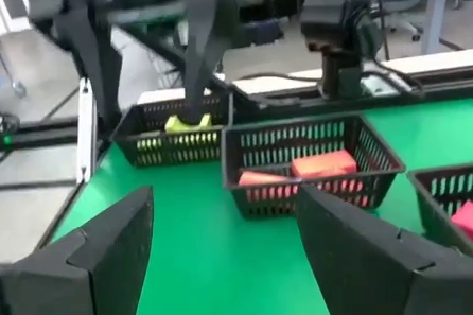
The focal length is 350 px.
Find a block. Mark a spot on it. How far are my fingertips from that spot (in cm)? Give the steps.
Where the fingertips would meet: at (224, 198), depth ≈ 10.9 cm
Block: at (311, 168), depth ≈ 34.9 cm
Ahead = object depth - fingertip depth = 34.9 - 10.9 = 24.0 cm
Right of the fingertips ≈ 11.1 cm
Down from the fingertips ≈ 1.0 cm
Distance = √(ahead² + right² + down²) = √(24.0² + 11.1² + 1.0²) = 26.5 cm
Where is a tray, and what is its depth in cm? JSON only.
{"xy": [261, 147], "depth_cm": 38.4}
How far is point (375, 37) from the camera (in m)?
0.429
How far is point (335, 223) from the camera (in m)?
0.082
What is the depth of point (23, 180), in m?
2.081
